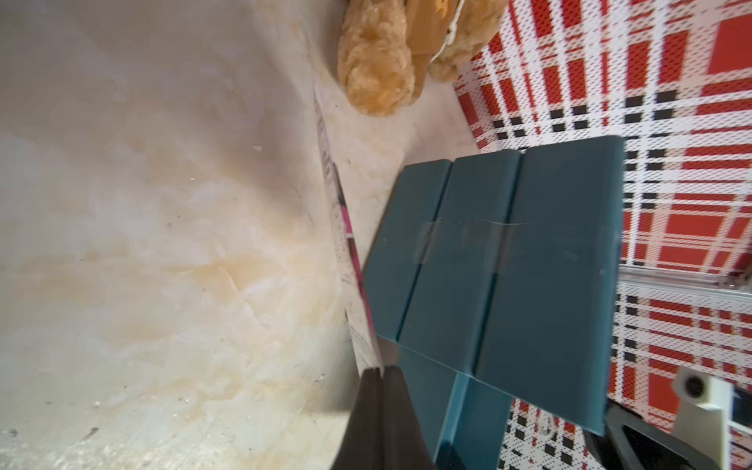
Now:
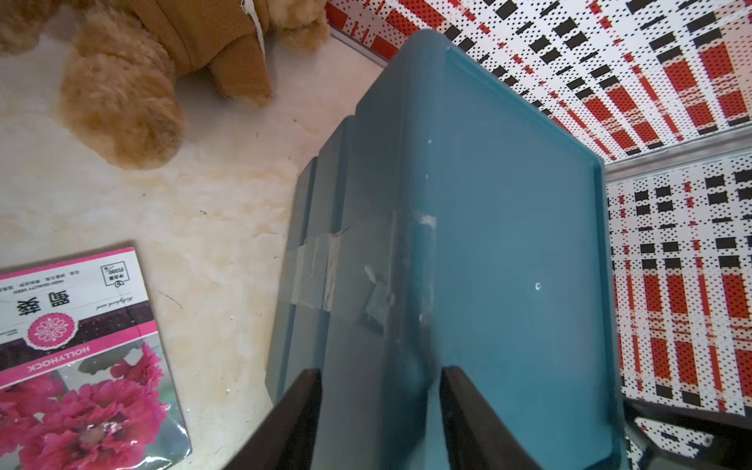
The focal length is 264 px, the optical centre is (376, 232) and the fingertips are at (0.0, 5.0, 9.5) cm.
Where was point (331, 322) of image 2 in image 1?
[502, 280]
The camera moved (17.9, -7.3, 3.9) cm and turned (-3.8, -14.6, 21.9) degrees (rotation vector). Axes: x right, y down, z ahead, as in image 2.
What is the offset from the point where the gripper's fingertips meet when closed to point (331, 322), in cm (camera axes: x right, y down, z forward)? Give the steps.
In image 1: (502, 280)
Lens distortion: small
Without the rotation = (502, 280) rotated by (3.8, 14.6, -21.9) degrees = (604, 196)
Shift in x = 604 - 331 = 273 px
Pixels from centre = 604 - 376 = 228 px
Depth = (focal length * move right - pixels from centre * move ahead) / shift = (264 * 17.9 - 228 * 3.9) / 273 = (4725.6 - 889.2) / 273 = 3836.4 / 273 = 14.1 cm
Right of the camera: about -2.4 cm
Down from the camera: about 4.5 cm
From the fingertips = (right, down, depth) - fingertips = (-2.4, 4.5, 14.1) - (0.0, 5.0, 9.5) = (-2.4, -0.5, 4.6) cm
Would the fingertips close on that exact spot? no
